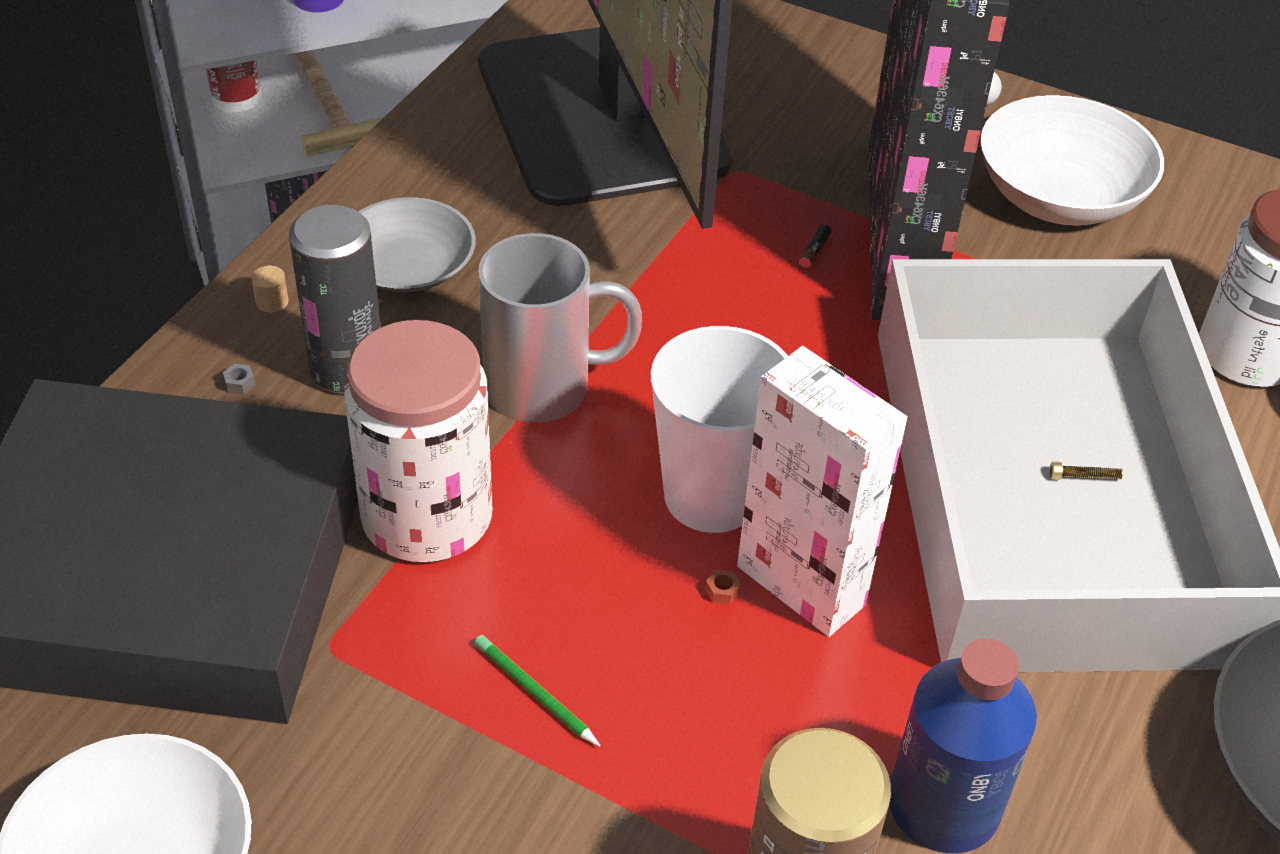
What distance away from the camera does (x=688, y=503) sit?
1103mm

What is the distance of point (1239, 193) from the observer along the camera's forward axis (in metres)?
1.386

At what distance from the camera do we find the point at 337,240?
3.625 feet

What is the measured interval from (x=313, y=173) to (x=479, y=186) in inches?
33.53

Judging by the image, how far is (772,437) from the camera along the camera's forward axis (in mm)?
997

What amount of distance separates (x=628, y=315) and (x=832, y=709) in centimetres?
30.6

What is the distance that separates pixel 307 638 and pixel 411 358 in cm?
18.2

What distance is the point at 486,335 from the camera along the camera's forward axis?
1148 millimetres

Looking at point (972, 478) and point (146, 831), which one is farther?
point (972, 478)

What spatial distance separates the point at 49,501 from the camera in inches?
41.25

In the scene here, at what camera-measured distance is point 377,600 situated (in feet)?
3.526

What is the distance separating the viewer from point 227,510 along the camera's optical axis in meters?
1.048

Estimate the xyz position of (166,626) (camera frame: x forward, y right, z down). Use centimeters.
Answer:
(98.7, -27.5, 11.6)

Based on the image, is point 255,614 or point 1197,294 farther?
point 1197,294

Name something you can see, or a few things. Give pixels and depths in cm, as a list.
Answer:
- bowl (1070, 159): 139.8 cm

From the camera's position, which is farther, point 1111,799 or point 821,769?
point 1111,799

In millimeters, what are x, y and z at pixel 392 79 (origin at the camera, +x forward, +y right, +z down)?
(2240, -326, -458)

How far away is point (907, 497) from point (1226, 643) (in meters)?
0.225
